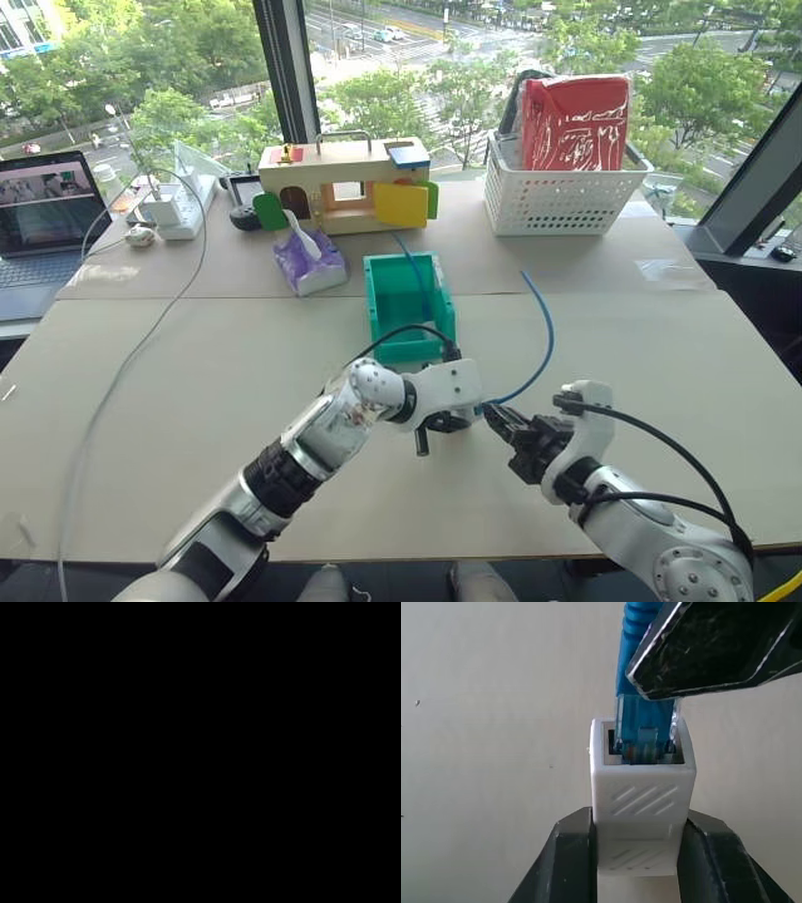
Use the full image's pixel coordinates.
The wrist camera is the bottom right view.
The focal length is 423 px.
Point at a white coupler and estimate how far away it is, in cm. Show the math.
Position in the image: (641, 793)
Opposite edges: (592, 798), (691, 797)
Apparent size = sqrt((691 - 592)^2 + (798 - 797)^2) = 99 px
True size: about 2.0 cm
Distance from the camera = focal length * true size / apparent size = 423 * 2.0 / 99 = 8.5 cm
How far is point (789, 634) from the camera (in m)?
0.061
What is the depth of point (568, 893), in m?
0.067
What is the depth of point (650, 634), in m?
0.067
